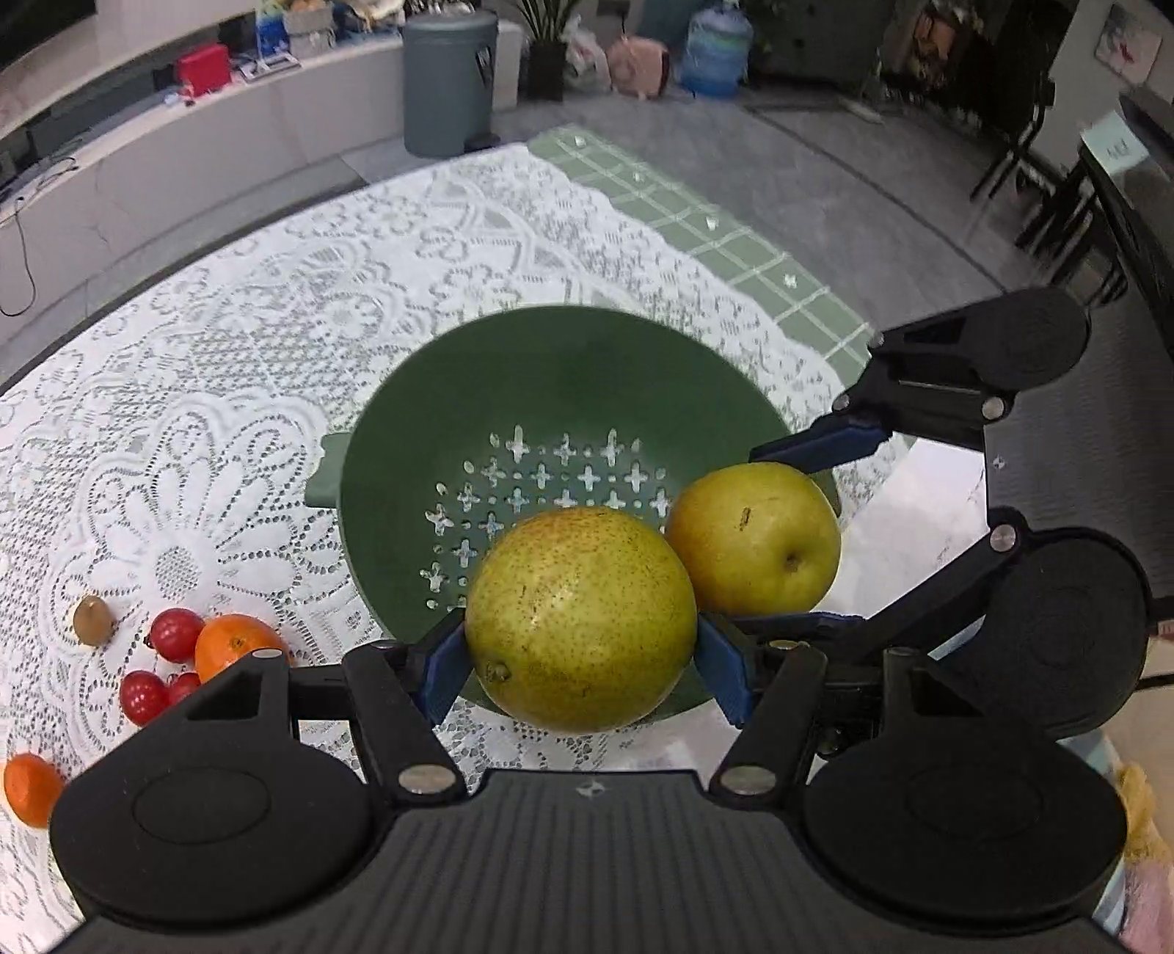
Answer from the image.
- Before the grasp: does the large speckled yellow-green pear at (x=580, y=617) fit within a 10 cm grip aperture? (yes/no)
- yes
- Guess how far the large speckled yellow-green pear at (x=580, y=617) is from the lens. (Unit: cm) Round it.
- approx. 12 cm
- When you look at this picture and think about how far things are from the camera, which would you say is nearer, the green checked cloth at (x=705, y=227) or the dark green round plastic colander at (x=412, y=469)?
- the dark green round plastic colander
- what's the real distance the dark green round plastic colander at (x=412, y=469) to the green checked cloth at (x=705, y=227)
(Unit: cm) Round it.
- approx. 37 cm
